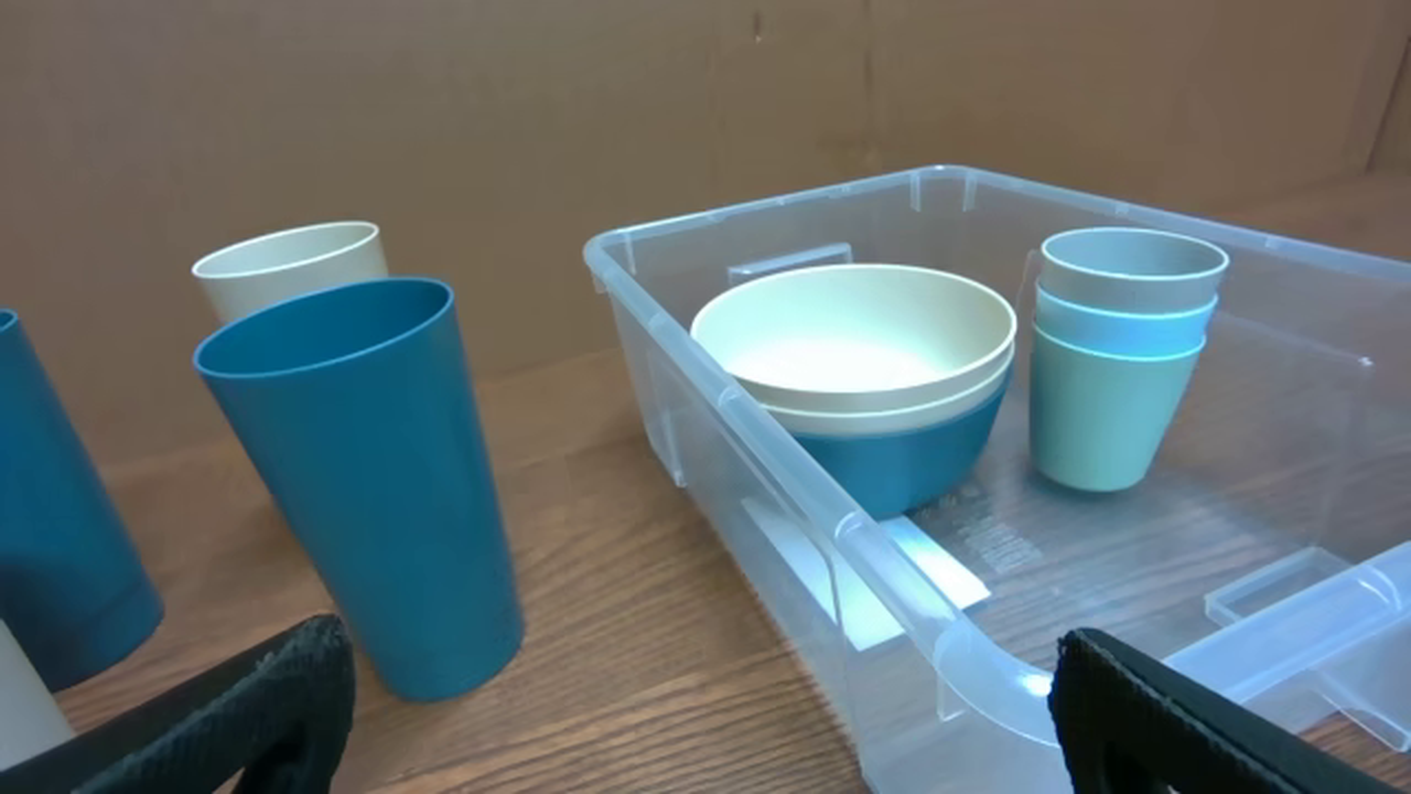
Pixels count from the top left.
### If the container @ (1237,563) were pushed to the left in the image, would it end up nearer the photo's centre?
yes

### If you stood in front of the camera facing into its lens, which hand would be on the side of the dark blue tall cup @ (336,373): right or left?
right

